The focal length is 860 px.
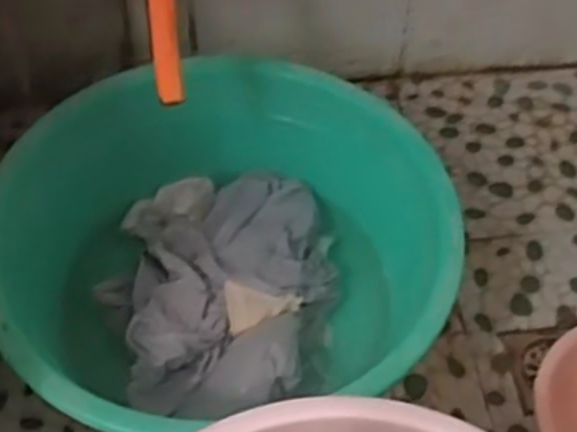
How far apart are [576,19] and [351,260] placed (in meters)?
0.46

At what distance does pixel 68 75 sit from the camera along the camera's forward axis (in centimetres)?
110.9

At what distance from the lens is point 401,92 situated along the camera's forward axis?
1.15 metres

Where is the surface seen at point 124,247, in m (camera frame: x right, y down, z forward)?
(-0.181, 0.035, 0.948)

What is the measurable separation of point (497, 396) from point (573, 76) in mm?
488

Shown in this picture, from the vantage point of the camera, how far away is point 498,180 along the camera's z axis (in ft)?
3.48

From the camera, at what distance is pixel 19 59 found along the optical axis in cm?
107.9

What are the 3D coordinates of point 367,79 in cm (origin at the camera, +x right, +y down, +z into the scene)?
(10.6, -18.2, 114.4)

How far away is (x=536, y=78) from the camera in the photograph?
45.68 inches

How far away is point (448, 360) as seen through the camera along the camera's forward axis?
92.5cm

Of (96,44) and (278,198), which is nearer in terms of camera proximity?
(278,198)

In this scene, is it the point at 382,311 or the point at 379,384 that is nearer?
the point at 379,384

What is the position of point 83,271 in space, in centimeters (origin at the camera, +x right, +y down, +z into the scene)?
(-21.8, 5.9, 90.7)

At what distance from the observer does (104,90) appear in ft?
3.10

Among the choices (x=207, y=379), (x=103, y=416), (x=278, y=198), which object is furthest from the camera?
(x=278, y=198)

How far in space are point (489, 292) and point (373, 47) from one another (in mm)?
359

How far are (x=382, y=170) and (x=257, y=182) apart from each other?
0.17 metres

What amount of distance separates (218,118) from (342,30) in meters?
0.21

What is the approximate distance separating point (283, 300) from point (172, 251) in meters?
0.14

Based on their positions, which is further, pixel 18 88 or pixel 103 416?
pixel 18 88

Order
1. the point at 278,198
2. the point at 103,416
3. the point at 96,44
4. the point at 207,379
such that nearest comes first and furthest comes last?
the point at 103,416 < the point at 207,379 < the point at 278,198 < the point at 96,44

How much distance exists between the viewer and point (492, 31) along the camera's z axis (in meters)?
1.13

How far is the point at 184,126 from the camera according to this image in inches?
39.02
